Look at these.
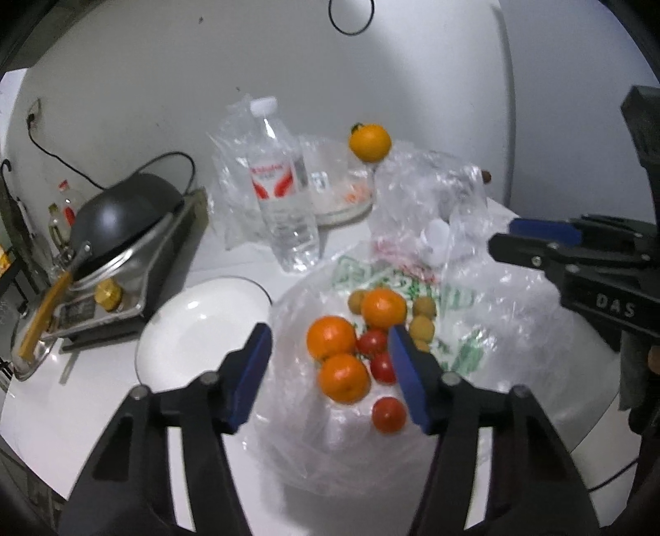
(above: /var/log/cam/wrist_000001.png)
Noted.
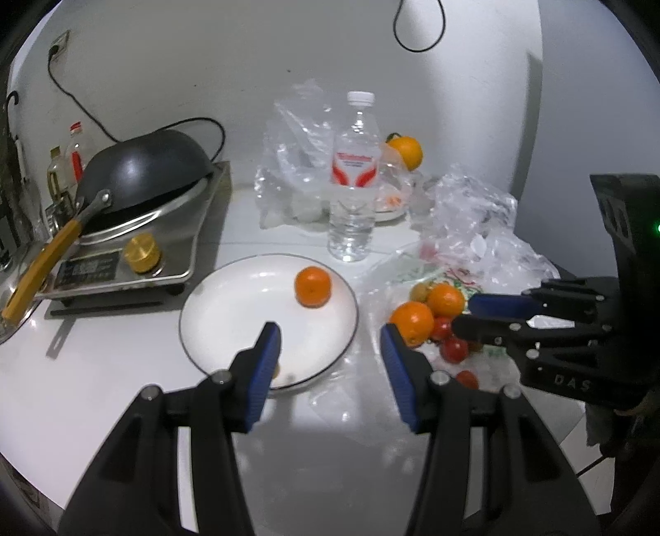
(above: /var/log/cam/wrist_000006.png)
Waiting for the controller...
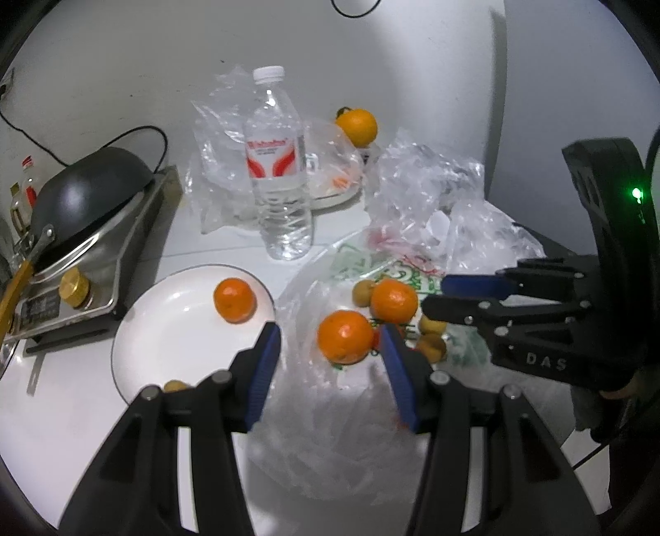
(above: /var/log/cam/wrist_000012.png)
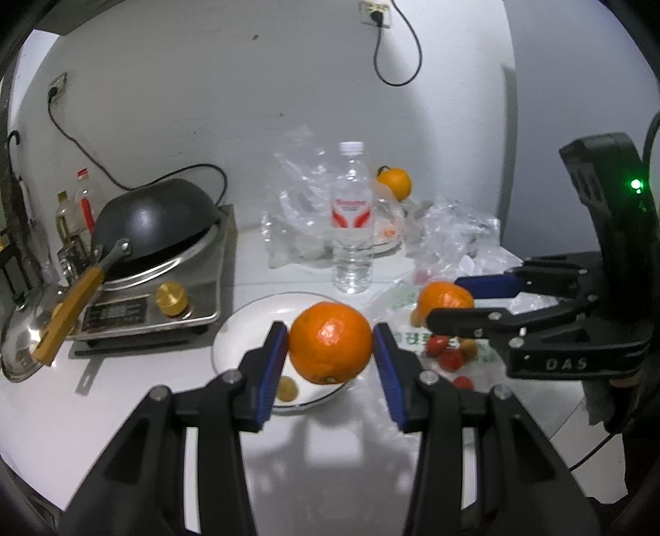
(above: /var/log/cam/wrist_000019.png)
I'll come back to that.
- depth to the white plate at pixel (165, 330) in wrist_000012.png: 22.1 cm
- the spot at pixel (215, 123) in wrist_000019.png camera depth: 51.5 cm
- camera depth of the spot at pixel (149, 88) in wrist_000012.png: 34.9 cm
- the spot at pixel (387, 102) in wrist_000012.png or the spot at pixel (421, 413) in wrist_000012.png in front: the spot at pixel (421, 413) in wrist_000012.png
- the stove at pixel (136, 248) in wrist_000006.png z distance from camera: 20.2 cm
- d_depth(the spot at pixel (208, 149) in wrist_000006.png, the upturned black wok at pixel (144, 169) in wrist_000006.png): 23.4 cm
